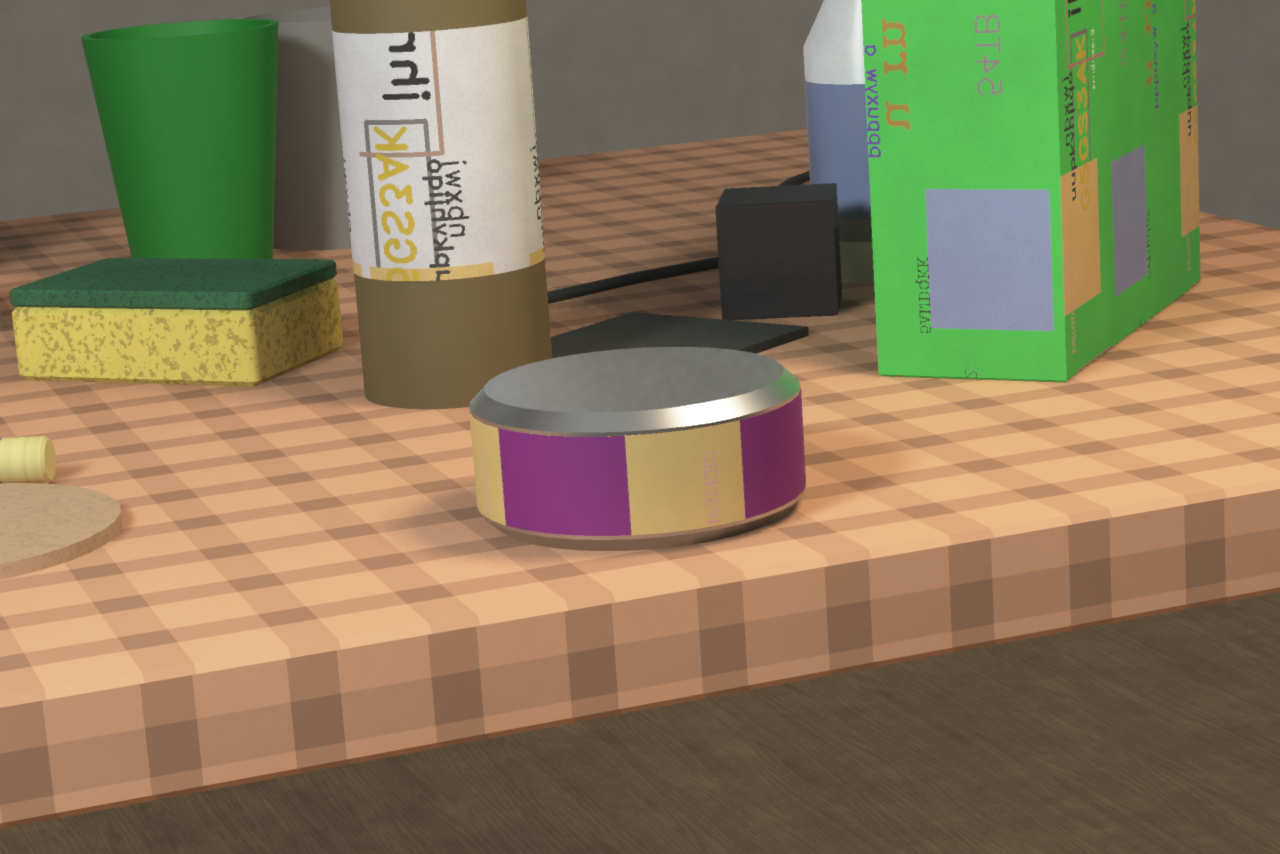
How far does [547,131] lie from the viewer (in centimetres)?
446.8

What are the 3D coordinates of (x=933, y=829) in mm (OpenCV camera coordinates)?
(259, 355, 2479)

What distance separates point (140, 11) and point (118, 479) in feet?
11.99

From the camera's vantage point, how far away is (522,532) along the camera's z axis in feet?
2.29

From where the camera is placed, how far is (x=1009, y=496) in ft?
2.35

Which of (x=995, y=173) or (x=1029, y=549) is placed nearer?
(x=1029, y=549)

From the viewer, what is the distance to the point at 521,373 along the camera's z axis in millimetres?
734

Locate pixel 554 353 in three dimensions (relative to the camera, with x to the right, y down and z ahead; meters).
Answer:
(-0.028, -0.024, 0.917)

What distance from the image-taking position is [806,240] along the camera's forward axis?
3.148ft

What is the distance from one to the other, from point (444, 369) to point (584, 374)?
0.14 m

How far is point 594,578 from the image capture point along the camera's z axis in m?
0.67

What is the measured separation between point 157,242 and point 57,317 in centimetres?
17.2

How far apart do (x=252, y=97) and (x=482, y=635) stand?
1.628ft

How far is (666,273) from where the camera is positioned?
1.05 metres

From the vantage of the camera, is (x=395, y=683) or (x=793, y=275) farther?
(x=793, y=275)

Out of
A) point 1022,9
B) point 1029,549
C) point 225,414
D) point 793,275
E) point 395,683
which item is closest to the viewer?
point 395,683

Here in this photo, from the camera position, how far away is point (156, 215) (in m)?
1.10
